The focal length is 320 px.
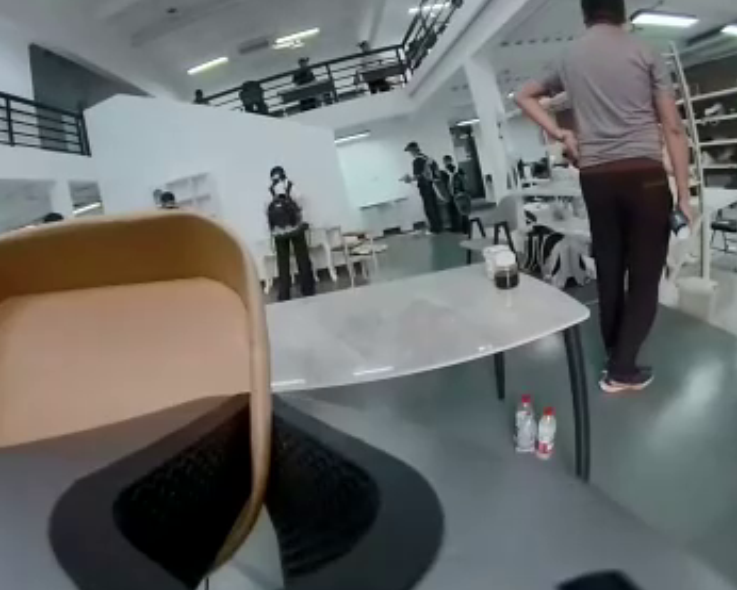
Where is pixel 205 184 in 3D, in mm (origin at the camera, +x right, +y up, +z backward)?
(-2214, 1535, -3898)

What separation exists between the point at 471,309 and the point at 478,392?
95.6cm

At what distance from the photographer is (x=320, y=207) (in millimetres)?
4293

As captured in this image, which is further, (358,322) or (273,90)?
(273,90)

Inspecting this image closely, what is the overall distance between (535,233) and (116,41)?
303.81 inches

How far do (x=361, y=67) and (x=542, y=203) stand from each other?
4140 mm

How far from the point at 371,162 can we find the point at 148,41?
18.181 feet

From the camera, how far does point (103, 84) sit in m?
3.934

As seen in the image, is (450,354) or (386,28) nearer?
(450,354)

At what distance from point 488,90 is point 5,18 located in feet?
21.908

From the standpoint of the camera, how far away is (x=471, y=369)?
77.93 inches

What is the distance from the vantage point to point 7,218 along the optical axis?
308.4cm

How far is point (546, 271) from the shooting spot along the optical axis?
2.838m

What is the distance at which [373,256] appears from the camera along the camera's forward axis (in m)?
3.618

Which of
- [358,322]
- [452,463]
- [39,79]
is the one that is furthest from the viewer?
[39,79]

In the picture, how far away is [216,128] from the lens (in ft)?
12.207

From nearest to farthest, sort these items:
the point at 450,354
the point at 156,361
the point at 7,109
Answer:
1. the point at 156,361
2. the point at 450,354
3. the point at 7,109

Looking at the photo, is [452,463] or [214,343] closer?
[214,343]

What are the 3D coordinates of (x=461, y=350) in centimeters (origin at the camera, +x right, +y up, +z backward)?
(21.2, -12.6, -77.5)

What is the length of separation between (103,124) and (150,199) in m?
1.540

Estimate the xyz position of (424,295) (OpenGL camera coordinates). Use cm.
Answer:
(19.3, -0.2, -115.6)

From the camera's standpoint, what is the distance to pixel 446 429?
5.079ft

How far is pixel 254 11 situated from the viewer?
4.823 m
